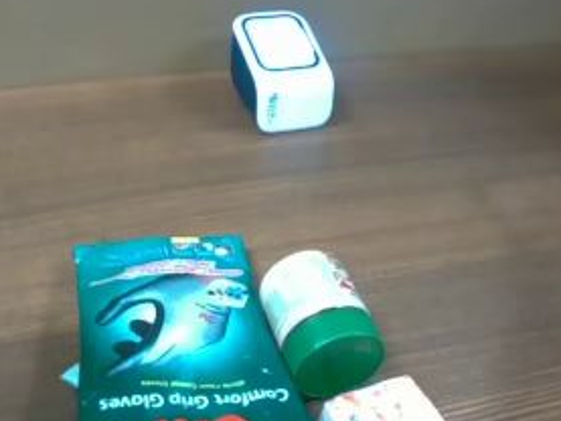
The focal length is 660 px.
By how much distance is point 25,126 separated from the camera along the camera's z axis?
2.228 feet

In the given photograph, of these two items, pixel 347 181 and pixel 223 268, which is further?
pixel 347 181

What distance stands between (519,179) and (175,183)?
352mm

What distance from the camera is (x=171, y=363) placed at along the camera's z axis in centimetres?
40.3

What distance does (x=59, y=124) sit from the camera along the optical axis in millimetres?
689

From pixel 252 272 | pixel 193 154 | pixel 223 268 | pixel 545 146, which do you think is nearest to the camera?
pixel 223 268

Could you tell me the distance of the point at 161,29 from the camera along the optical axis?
30.03 inches

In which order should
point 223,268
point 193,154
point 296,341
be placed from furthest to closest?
point 193,154 > point 223,268 > point 296,341

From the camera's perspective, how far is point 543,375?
1.615 ft

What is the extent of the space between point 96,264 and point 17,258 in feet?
0.27

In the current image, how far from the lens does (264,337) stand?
440 millimetres

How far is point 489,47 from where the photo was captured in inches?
37.43

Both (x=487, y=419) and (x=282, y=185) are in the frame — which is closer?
(x=487, y=419)

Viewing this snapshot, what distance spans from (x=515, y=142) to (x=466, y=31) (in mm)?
236

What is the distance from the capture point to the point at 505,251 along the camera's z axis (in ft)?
1.97

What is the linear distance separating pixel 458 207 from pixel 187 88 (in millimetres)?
339

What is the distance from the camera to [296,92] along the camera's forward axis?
0.70m

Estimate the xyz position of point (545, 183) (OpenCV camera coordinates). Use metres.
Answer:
(0.270, -0.027, 0.698)

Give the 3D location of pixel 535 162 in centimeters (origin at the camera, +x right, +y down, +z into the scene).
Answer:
(26.9, -5.0, 72.4)

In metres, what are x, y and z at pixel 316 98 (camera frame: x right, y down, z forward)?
(0.037, -0.119, 0.710)

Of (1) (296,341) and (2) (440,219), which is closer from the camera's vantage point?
(1) (296,341)

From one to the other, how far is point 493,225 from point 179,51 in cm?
41.0

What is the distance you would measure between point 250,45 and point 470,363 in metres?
0.40
